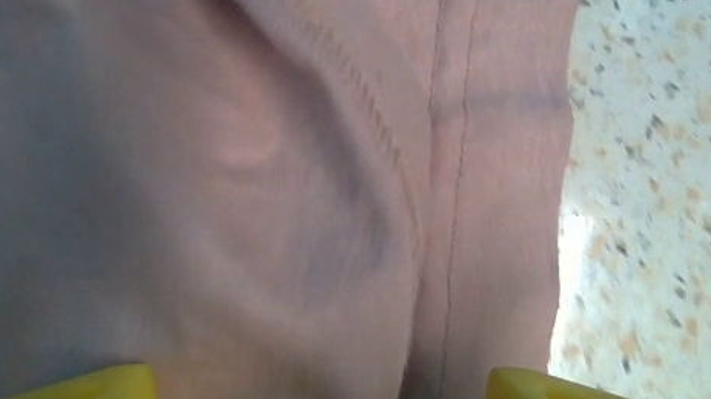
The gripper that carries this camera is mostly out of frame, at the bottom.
How far away is the pink cloth near (194, 98) from the hand's fingertips?
A) 5.6 cm
B) 2.6 cm
A
